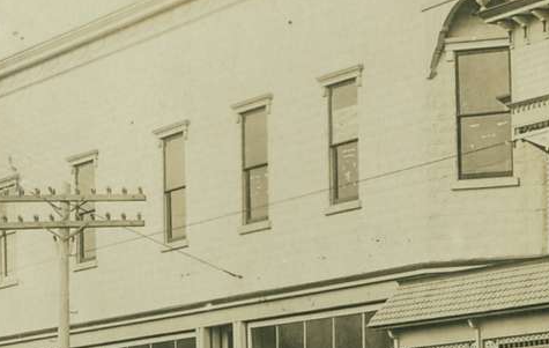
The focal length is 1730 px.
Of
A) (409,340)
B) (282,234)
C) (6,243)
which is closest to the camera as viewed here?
(409,340)

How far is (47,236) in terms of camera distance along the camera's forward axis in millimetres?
32717

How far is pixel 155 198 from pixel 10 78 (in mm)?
5758

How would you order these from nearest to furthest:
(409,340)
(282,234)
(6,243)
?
(409,340), (282,234), (6,243)

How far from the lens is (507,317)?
2069cm

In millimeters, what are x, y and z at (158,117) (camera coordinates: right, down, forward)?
(-1992, -979, 29781)

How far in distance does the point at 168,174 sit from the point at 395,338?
27.0 ft

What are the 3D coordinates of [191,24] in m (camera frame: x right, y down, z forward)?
(-1.39, -2.49, 28.92)

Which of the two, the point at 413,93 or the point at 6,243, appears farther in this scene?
the point at 6,243

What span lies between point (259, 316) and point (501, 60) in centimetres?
608

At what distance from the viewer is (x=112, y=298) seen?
1221 inches

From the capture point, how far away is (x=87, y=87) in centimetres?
3164

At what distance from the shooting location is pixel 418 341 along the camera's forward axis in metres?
22.1

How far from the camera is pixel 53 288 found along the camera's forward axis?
3260 centimetres

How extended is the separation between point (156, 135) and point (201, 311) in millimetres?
3274

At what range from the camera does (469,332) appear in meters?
21.3

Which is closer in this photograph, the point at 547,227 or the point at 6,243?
the point at 547,227

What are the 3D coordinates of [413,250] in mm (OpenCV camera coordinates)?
(1934, 1069, 24330)

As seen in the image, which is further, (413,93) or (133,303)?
(133,303)

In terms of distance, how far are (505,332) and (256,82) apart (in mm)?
8176

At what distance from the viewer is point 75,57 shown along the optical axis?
31.9 metres

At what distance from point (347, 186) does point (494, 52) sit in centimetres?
326

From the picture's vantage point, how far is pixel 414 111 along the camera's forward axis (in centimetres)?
2443
